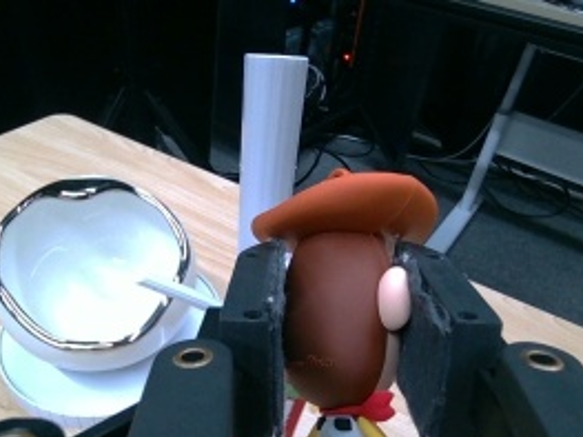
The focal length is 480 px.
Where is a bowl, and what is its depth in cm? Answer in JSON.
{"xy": [89, 238], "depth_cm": 36.3}
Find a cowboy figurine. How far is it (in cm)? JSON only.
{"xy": [342, 222], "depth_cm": 10.0}
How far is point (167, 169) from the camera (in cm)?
57.5
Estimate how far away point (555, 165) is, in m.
1.49
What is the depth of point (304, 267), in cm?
9.9
